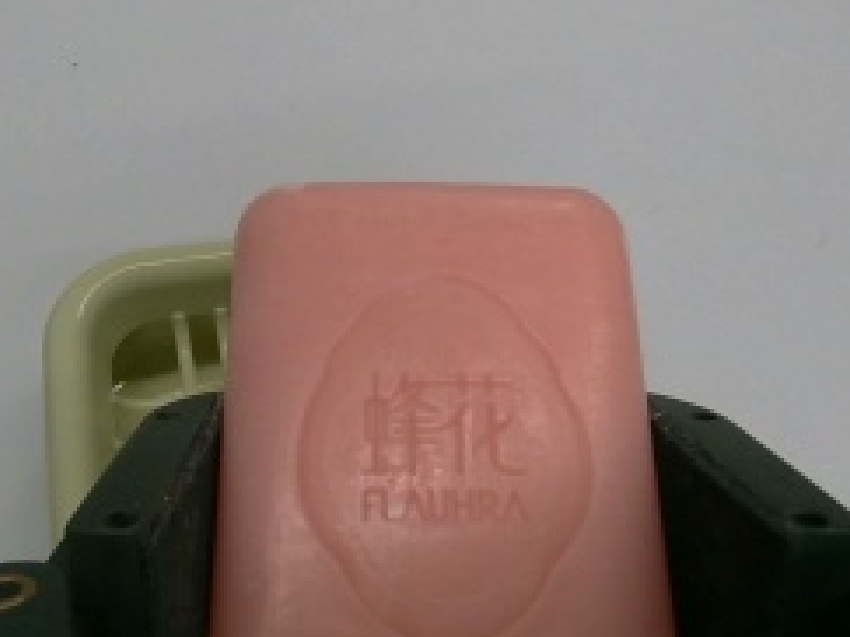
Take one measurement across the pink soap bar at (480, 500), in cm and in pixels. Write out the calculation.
Real span ≈ 4.4 cm
Opposite edges: (222, 500), (652, 500)
Span in the image = 652 − 222 = 430 px
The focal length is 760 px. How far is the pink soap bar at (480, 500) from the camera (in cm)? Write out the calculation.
Distance from the camera = focal length × real span / span in the image = 760 × 4.4 / 430 = 7.8 cm
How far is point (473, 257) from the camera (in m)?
0.083
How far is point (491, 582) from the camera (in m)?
0.072
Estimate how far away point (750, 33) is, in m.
0.237
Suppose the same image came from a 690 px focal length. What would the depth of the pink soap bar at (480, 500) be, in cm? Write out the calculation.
Distance from the camera = focal length × real span / span in the image = 690 × 4.4 / 430 = 7.1 cm
